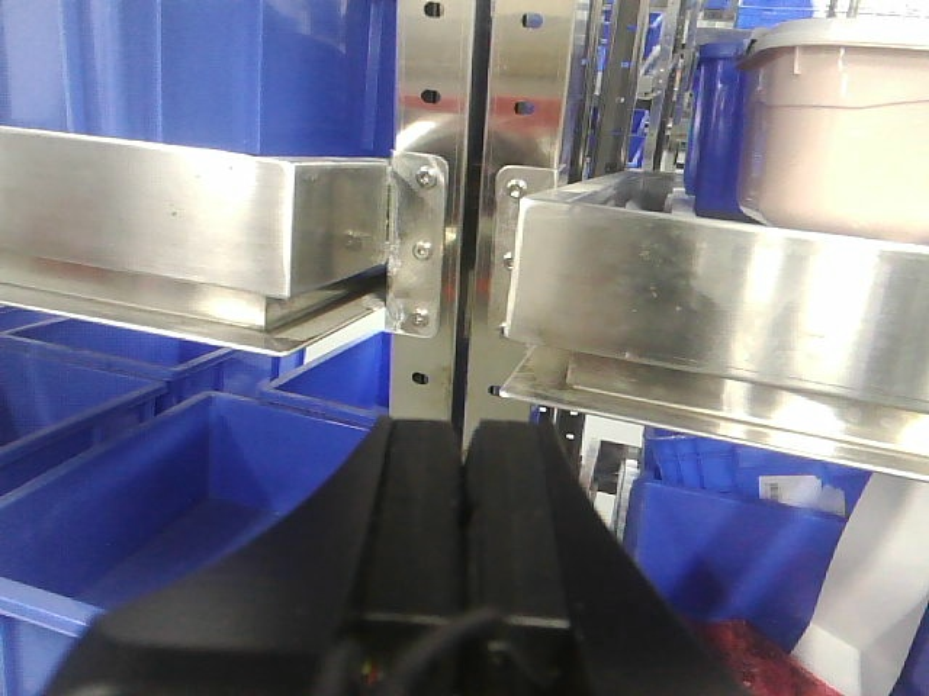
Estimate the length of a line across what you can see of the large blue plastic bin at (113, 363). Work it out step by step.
Physical size ~ 28.1 cm
Endpoints: (34, 348), (221, 384)
Size in the image = sqrt((221 - 34)**2 + (384 - 348)**2) = 190 px
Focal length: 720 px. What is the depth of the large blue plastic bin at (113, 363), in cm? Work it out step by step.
Depth = focal length * physical size / size in the image = 720 * 28.1 / 190 = 106.5 cm
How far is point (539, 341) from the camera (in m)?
0.350
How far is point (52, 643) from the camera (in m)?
0.574
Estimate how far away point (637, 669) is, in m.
0.062
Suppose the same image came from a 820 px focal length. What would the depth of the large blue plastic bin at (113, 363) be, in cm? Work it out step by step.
Depth = focal length * physical size / size in the image = 820 * 28.1 / 190 = 121.3 cm
